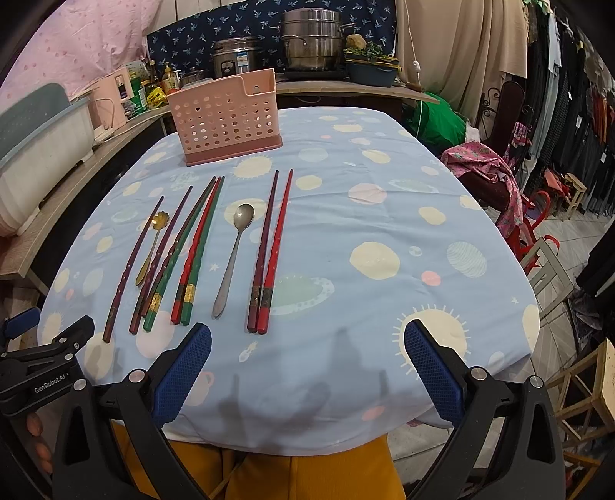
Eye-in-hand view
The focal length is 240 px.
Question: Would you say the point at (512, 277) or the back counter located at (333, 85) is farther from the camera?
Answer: The back counter located at (333, 85).

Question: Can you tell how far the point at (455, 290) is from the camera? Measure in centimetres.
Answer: 19.1cm.

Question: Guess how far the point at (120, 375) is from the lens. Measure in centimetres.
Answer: 14.6cm.

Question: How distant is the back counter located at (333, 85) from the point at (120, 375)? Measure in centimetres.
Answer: 99.2cm.

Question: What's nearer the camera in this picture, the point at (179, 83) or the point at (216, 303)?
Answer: The point at (216, 303).

